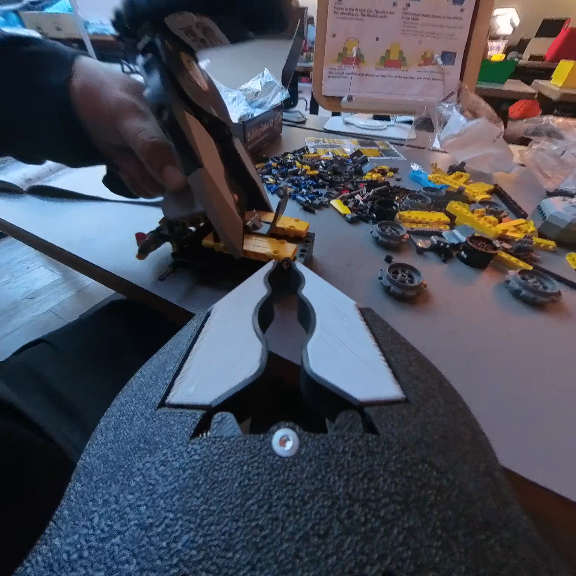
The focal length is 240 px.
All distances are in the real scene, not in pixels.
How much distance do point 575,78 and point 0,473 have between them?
2.305 meters

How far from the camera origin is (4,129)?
0.560 feet

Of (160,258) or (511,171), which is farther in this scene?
(511,171)

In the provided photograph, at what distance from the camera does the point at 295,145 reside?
50.7cm

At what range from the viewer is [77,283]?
1125 millimetres

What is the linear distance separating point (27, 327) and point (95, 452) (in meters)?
1.331

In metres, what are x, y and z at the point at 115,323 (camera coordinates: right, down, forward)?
(-0.205, 0.042, 0.287)

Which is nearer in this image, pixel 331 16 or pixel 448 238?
pixel 448 238

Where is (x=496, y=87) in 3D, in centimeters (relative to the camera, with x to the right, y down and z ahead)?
(110.3, -105.9, 127.6)

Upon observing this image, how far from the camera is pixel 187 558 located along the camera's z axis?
0.038 metres

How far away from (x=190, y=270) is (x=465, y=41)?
69.9 centimetres

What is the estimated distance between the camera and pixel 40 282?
112.8 cm

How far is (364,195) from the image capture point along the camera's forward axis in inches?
13.33

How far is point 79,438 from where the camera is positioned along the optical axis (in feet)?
0.654

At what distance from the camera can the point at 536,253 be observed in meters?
0.260

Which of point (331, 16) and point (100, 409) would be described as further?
point (331, 16)

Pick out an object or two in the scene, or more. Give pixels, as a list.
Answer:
- small dark pin [284,264]

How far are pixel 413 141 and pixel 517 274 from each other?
42.7 cm
